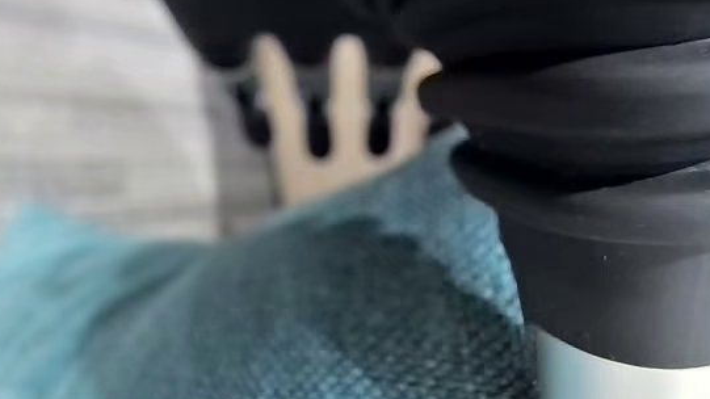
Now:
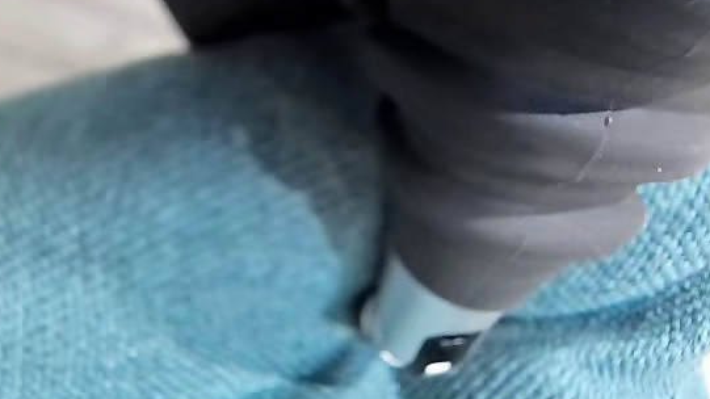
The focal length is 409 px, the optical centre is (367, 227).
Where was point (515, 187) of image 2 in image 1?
moved
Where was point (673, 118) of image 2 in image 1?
out of view
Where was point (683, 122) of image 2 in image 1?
out of view
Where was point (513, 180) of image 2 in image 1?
moved
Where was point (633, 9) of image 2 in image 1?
on the gripper
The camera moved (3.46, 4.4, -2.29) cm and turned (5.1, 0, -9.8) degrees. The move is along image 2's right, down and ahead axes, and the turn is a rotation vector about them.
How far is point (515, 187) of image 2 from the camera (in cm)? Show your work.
Same point in image 1: it moved, so can't triangulate
Depth ≈ 6.9 cm
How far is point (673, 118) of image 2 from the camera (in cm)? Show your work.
Same point in image 1: out of view, so can't triangulate
Depth ≈ 6.7 cm
